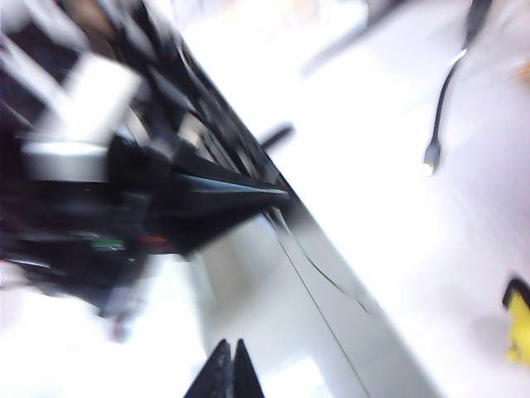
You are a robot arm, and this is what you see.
Prompt: How far is the yellow doll from the end effector fingertips? (in millimetres)
Response: 185 mm.

